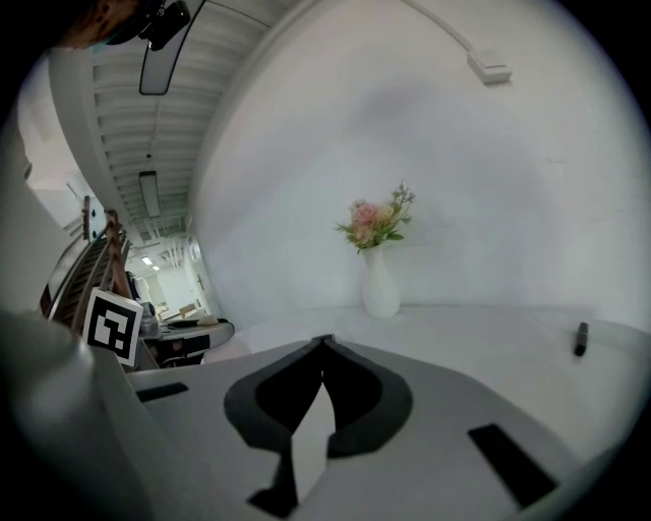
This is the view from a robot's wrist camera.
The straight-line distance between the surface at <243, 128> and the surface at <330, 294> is 103 cm.
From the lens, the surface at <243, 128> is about 66 cm away.
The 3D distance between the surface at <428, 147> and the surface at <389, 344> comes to 47 cm.
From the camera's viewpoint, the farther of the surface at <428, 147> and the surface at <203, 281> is the surface at <203, 281>.
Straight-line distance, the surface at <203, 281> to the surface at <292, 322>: 264 cm.
